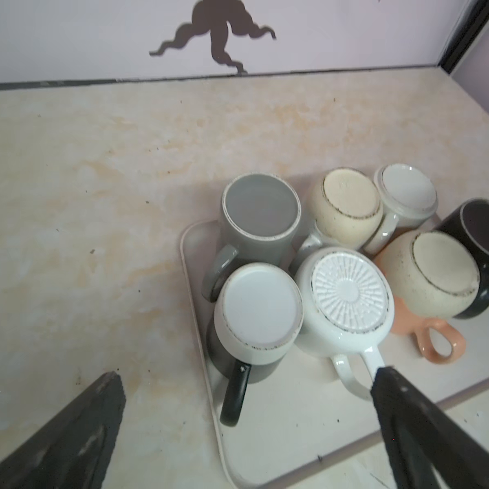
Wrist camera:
> Suppose the peach handle is rotated so it points at the white mug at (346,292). Does it then point left or right in the camera's view?
a: right
b: left
b
> If the peach handle tows the white mug behind it, which way is the pair heading in the image, right or left?
a: left
b: right
b
